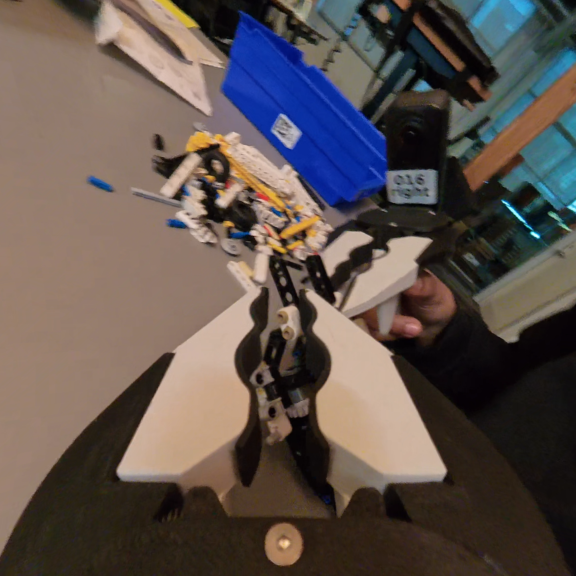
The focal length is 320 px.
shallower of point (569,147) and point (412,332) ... point (412,332)
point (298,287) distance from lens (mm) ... 330
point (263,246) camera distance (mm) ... 334
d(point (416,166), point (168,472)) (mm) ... 274
